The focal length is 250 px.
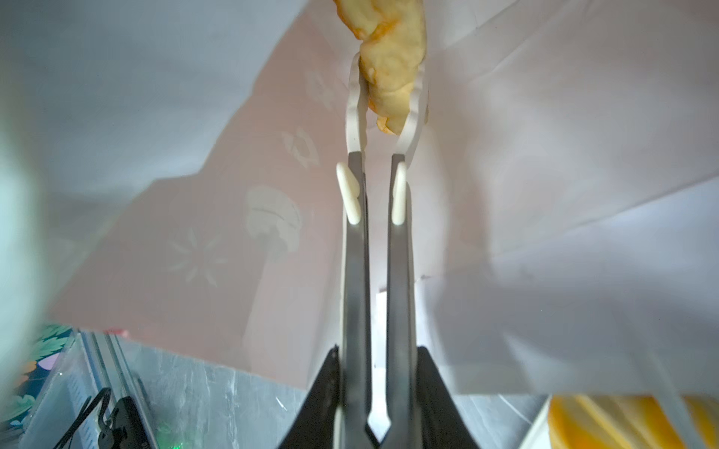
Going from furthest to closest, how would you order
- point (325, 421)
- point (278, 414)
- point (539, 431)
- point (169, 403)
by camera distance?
point (169, 403), point (278, 414), point (539, 431), point (325, 421)

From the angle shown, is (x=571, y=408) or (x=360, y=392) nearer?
(x=360, y=392)

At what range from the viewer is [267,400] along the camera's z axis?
26.9cm

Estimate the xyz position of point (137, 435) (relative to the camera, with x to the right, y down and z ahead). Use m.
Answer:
(-0.312, 0.267, 0.329)

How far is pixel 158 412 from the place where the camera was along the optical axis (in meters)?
0.334

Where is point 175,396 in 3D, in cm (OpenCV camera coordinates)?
(-26.1, 21.8, 32.7)

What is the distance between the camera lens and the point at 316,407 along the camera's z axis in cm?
6.4

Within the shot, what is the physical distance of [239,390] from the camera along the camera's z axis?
0.939 ft

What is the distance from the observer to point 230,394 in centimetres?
29.1

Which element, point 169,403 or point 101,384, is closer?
point 169,403

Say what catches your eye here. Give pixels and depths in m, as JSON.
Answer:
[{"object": "twisted roll", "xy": [390, 66], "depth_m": 0.132}]

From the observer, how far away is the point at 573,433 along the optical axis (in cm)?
13.5

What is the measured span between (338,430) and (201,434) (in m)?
0.353

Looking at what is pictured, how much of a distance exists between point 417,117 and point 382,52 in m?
0.036

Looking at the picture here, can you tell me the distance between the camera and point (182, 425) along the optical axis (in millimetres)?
312

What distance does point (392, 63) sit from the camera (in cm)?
13.1

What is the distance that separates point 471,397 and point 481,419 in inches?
0.57

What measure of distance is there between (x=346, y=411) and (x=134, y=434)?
454mm
